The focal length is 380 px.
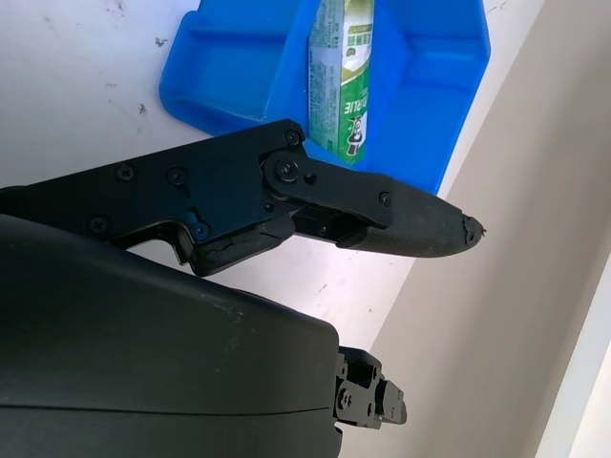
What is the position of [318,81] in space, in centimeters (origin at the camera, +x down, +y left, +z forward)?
(-9.5, -0.3, 23.9)

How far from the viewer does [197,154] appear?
76 mm

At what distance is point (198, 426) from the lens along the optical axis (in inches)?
2.48

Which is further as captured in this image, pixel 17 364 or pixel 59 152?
pixel 59 152

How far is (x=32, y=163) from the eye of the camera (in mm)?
136

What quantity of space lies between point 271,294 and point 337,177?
0.226 meters

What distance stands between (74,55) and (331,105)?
0.148 meters

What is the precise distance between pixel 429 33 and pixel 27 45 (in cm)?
28.9

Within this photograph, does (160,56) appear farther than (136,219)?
Yes

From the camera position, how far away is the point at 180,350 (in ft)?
0.201

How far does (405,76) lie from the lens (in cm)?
34.6

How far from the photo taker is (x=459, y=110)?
33.0cm

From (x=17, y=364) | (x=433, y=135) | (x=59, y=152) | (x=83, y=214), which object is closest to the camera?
(x=17, y=364)

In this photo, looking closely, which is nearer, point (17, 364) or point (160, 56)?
point (17, 364)

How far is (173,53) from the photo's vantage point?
6.33 inches

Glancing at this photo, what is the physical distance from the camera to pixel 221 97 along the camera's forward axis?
153 mm

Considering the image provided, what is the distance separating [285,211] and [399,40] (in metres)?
0.295

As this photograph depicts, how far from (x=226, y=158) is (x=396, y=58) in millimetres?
298

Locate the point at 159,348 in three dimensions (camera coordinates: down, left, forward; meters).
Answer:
(0.019, 0.024, 0.059)

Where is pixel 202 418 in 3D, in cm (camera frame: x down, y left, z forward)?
(3.2, 1.9, 6.4)

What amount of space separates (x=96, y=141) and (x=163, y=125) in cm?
3.1

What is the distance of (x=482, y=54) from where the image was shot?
0.314 meters

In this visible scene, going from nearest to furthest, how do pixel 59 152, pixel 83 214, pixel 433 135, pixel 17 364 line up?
pixel 17 364 < pixel 83 214 < pixel 59 152 < pixel 433 135
